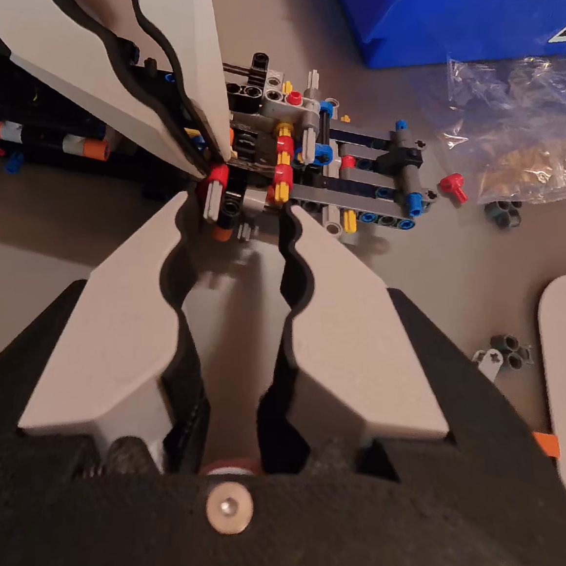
1. What's the camera's distance to the spot at (244, 338)?
163 millimeters
2. How much further from the camera does the spot at (408, 54) appear to be than the spot at (353, 443)?
143 millimeters
3. Where along the depth axis is the spot at (394, 349), counting from the camera?
82 millimeters
4. From the camera, how far is the spot at (314, 77)?
158 millimeters
5. Does the spot at (539, 193) or the spot at (293, 406) sit farther from the camera?
the spot at (539, 193)
6. Can you estimate how far the spot at (394, 349) is from the spot at (353, 443)?
21 millimeters
